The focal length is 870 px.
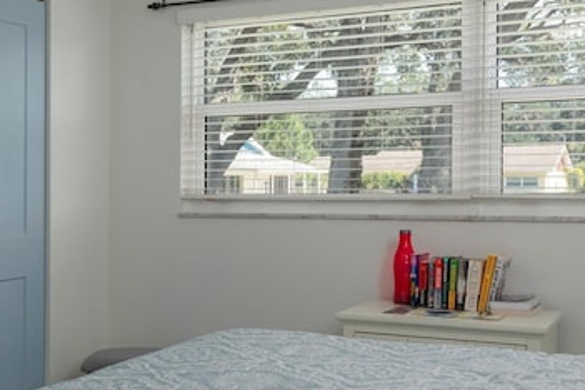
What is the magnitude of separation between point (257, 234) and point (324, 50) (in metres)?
0.89

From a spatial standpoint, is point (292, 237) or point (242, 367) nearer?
point (242, 367)

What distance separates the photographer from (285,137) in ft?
13.2

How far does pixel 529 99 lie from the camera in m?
3.53

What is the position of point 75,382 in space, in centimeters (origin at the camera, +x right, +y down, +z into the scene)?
(-51, 44, 202)

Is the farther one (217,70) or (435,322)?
(217,70)

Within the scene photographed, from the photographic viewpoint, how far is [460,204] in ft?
11.9

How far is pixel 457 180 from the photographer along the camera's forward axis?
3.66m

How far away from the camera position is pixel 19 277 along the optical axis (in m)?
3.77

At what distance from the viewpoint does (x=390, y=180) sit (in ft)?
12.5

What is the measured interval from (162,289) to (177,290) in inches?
3.4

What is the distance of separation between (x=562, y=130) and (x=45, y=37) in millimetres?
2275

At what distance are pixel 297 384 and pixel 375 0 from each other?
7.17 feet

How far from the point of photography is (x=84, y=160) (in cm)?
415

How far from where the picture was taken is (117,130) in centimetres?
430

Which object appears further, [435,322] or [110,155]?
[110,155]

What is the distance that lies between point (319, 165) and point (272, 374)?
1.93 metres

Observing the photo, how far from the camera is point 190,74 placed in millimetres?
4172

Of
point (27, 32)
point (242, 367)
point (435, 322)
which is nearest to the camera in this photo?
point (242, 367)

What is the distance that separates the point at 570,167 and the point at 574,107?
24cm

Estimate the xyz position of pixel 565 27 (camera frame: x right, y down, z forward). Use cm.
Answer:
(107, -66, 350)

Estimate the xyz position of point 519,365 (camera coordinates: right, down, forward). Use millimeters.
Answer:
(565, 427, 2224)

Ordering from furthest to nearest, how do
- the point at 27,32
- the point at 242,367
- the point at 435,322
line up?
the point at 27,32 > the point at 435,322 > the point at 242,367
